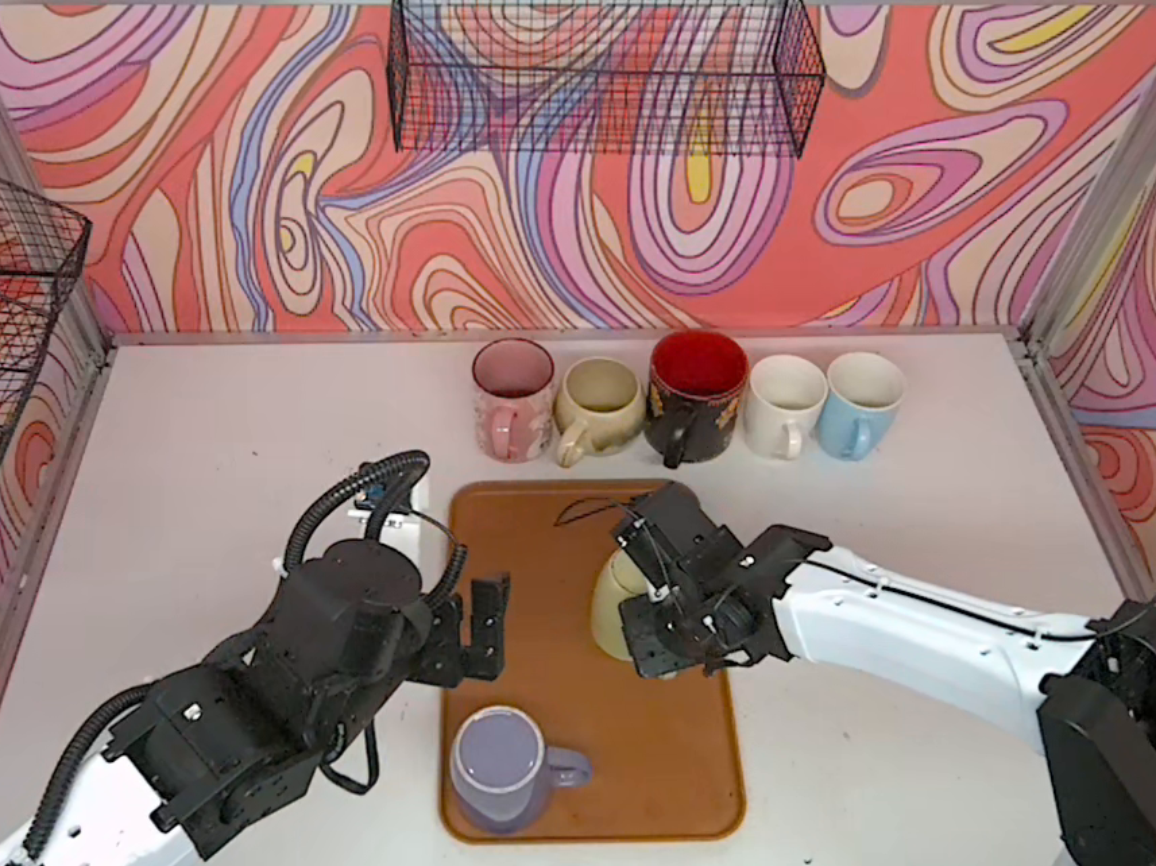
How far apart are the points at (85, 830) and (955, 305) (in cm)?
115.0
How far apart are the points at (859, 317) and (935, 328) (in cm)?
10.9
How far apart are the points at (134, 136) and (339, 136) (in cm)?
21.7
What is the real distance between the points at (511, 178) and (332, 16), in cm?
25.4
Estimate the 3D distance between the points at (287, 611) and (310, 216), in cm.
71.9
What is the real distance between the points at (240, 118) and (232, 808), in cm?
77.5
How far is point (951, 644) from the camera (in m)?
0.536
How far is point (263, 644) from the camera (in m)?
0.534
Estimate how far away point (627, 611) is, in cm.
81.4
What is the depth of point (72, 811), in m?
0.468
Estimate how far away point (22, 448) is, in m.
1.109
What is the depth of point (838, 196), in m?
1.128
